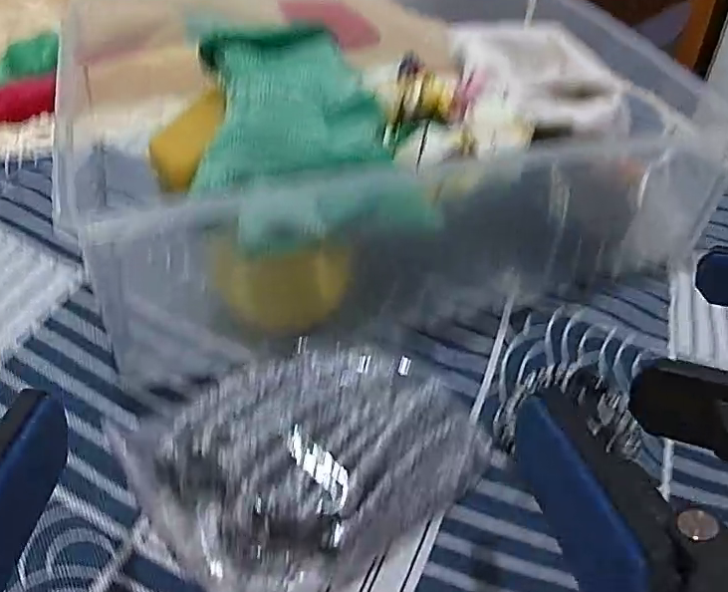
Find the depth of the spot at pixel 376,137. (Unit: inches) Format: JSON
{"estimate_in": 7.8}
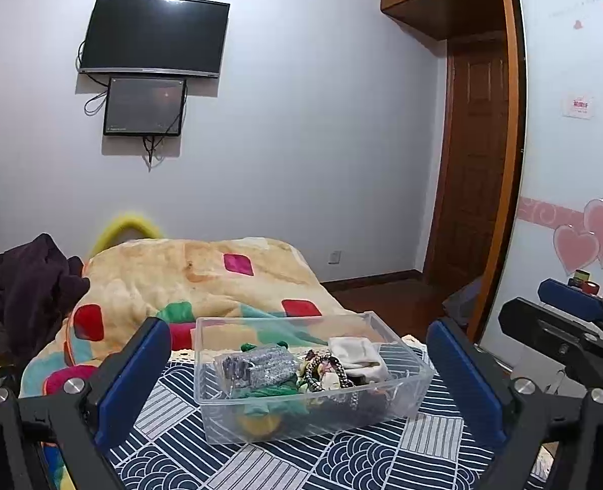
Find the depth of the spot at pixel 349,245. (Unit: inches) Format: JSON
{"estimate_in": 84.8}
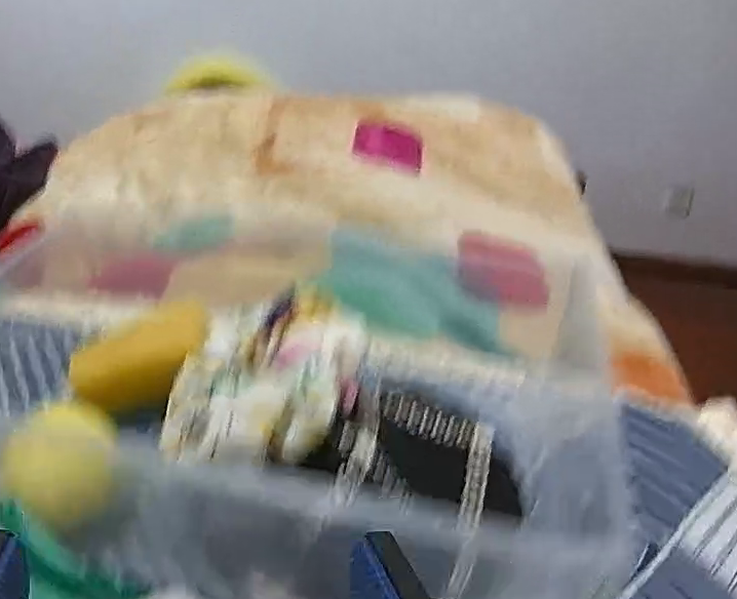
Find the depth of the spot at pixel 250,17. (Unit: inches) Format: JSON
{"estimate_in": 56.0}
